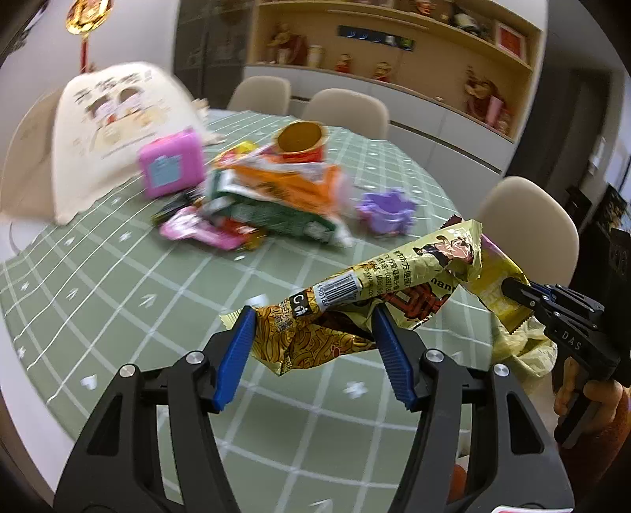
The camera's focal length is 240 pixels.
Please report the distance between the lens and the surface at column 403, row 447. In centimeters, please. No need to be exact. Don't use digits. -> thirteen centimetres
How far from the surface at column 403, row 447 is the surface at column 161, row 284 in centimeters? No need to be exact. Don't use digits. -> twenty-five centimetres
What is the depth value of the surface at column 187, row 256 in centimeters? No need to be exact. Don't use digits. -> twenty-three centimetres
Along the optical axis, what's the offset from the surface at column 405, row 342 to the surface at column 278, row 425 in centimeters? No need to be exact. Don't use digits. -> five centimetres
Compare the depth of the surface at column 262, row 165 and the surface at column 161, row 284; which is closer to the camera? -> the surface at column 161, row 284
Tell me how far into the scene the surface at column 273, row 345 sits, measured from the camera. In centimeters, please. No need to be exact. Don't use digits. -> eleven centimetres
